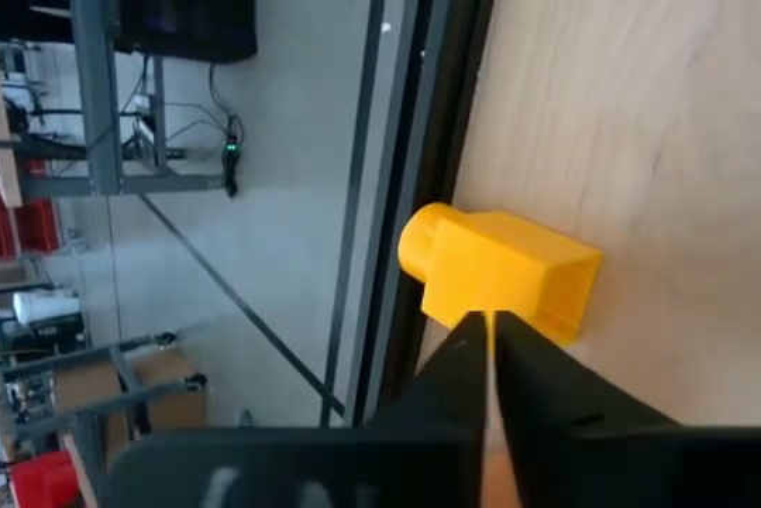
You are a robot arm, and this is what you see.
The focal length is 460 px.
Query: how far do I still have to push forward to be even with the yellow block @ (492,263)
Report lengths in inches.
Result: 0.5 inches or so.
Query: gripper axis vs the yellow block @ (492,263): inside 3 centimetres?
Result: yep
